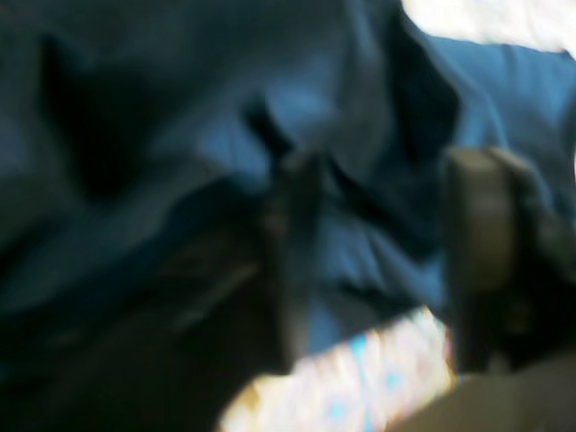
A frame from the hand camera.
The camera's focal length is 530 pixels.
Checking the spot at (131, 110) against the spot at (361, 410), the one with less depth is the spot at (131, 110).
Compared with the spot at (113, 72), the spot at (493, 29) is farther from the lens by 16.4 centimeters.
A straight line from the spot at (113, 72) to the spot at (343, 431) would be 18.3 centimeters long.
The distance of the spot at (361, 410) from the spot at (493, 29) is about 25.6 centimeters.
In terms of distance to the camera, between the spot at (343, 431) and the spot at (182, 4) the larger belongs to the spot at (343, 431).
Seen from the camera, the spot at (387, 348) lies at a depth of 27.1 centimeters.
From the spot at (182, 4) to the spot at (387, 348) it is 18.5 centimeters.
